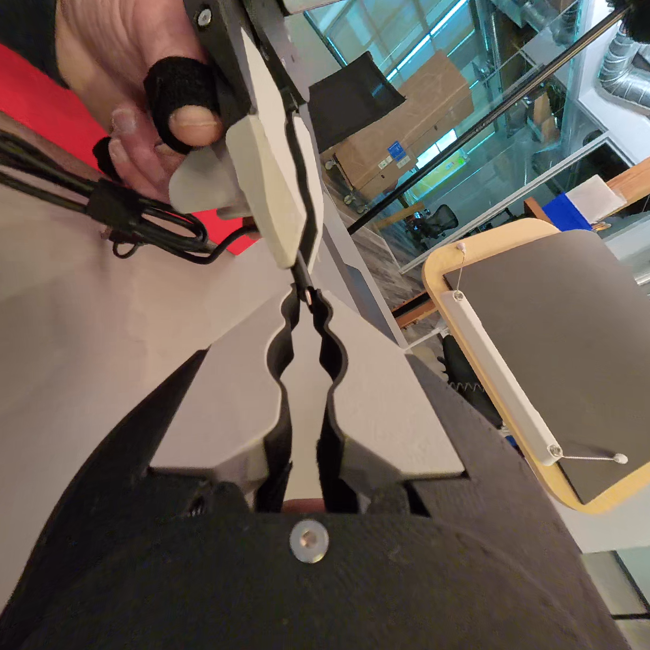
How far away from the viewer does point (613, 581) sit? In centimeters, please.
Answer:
388.8
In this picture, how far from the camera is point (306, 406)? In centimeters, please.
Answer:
35.5
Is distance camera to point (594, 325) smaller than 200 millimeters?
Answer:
nope
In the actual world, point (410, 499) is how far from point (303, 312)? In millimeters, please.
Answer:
399
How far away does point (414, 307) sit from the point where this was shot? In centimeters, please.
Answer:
216.7
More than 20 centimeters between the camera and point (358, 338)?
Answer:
nope
